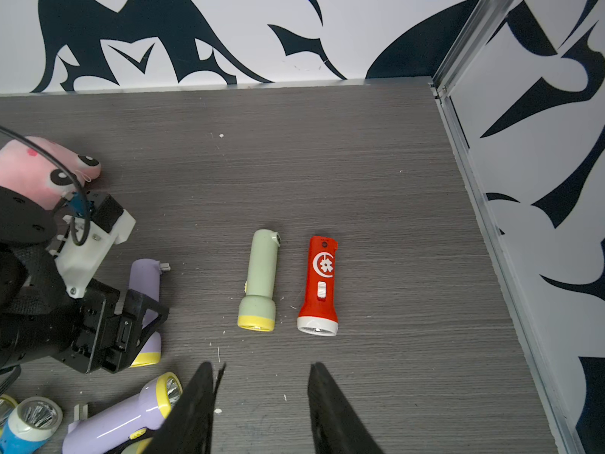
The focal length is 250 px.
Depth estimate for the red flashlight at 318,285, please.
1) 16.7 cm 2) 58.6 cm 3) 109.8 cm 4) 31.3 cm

4

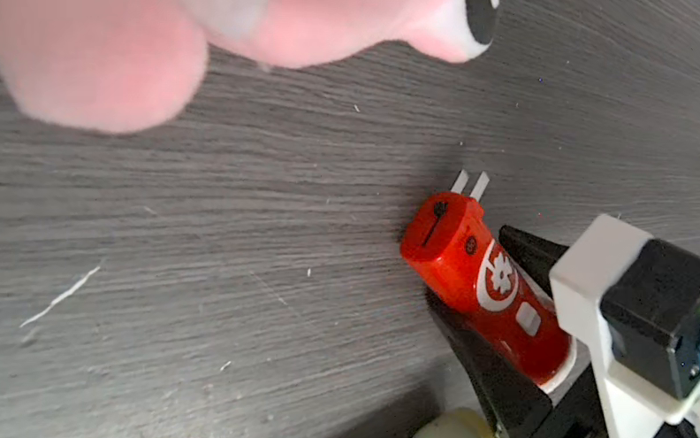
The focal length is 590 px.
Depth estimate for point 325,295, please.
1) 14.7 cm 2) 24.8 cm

2

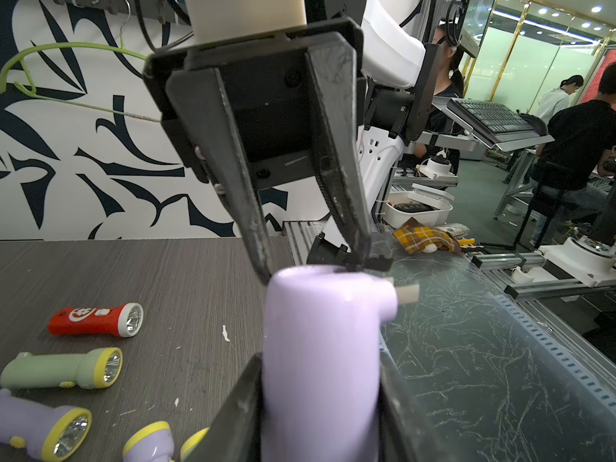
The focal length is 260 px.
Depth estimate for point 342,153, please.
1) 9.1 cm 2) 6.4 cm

1

